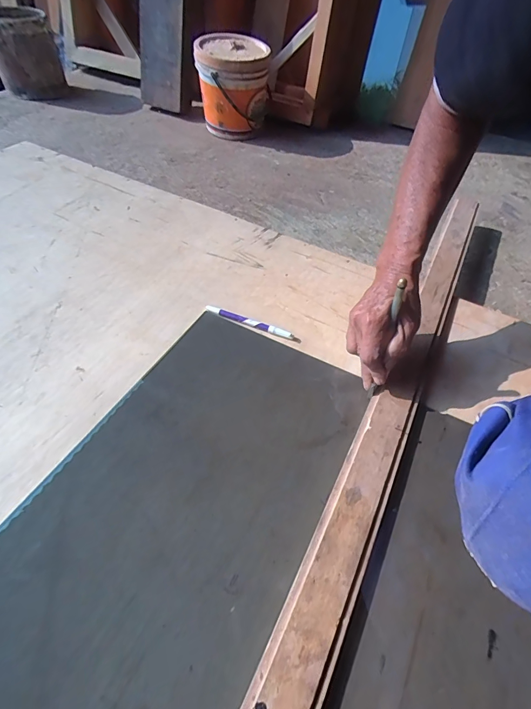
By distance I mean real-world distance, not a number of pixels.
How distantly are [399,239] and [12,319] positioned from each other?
54.8 centimetres

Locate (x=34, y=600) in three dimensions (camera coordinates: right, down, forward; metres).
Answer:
(-0.203, 0.219, 0.350)

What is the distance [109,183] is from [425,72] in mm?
1003

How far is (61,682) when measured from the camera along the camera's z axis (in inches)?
12.39

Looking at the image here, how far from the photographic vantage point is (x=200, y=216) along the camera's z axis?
0.719 m

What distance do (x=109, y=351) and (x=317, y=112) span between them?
3.296 ft

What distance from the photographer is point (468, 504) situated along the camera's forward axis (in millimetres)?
231

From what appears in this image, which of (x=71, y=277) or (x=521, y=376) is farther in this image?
(x=71, y=277)

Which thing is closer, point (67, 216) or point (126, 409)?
point (126, 409)

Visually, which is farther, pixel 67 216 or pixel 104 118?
pixel 104 118

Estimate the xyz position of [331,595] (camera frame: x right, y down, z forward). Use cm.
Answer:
(6.2, 21.9, 33.3)

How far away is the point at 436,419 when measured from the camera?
459 millimetres

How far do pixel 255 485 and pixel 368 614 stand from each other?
0.161m

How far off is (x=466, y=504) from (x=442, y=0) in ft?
4.608

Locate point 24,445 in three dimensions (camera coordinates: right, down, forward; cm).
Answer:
(-27.0, 10.2, 44.1)

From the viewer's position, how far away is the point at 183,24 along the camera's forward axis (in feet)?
3.410

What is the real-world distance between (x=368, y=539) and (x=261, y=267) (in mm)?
450

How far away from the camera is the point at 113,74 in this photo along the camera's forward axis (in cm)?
123.9

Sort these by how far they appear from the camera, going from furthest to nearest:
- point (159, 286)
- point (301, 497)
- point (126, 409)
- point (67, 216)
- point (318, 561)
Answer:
1. point (67, 216)
2. point (159, 286)
3. point (126, 409)
4. point (301, 497)
5. point (318, 561)

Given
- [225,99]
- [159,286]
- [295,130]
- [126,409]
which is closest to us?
[126,409]

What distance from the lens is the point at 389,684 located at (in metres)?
0.309

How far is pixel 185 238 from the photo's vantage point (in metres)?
0.681

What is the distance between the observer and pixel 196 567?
0.365 m
